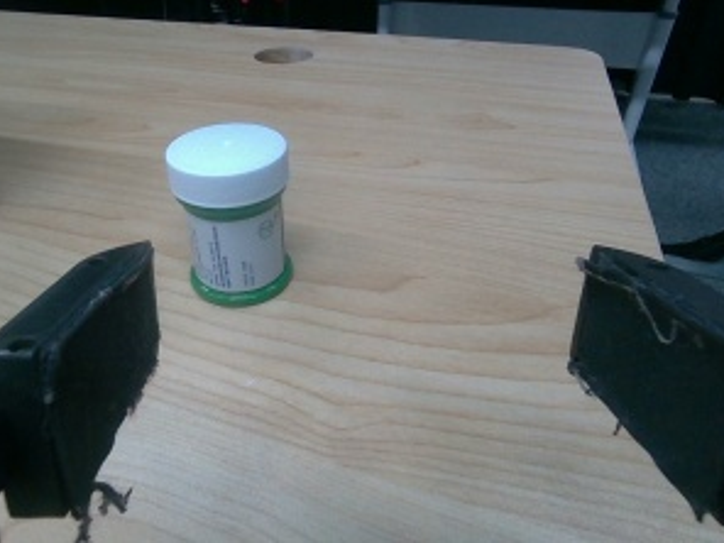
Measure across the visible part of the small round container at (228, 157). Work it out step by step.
True span ≈ 6.4 cm
Edge pixels: (226, 123), (233, 304)
Apparent span = √((233 - 226)² + (304 - 123)²) = 181 px
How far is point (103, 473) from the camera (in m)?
0.14
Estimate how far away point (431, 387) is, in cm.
16.1
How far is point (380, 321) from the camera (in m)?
0.18
